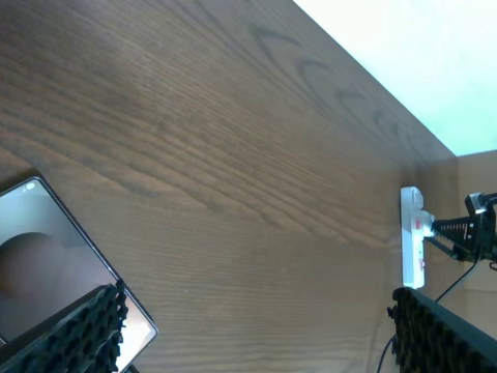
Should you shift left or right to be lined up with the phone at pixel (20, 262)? left
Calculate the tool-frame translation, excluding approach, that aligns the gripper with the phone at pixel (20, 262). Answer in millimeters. left by 168 mm; down by 74 mm
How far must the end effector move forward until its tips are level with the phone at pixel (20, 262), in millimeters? 110 mm
